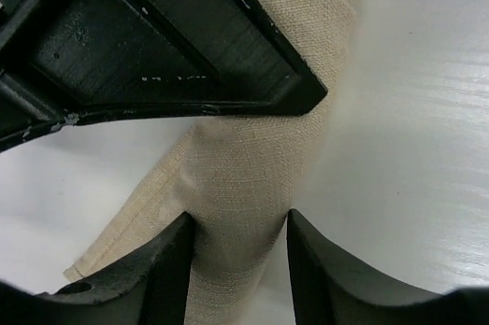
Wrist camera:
1. How far is the cloth at column 233, row 172 from the end of the gripper fingers? (Unit: centimeters) No need to be exact. Answer in JSON.
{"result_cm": 2}
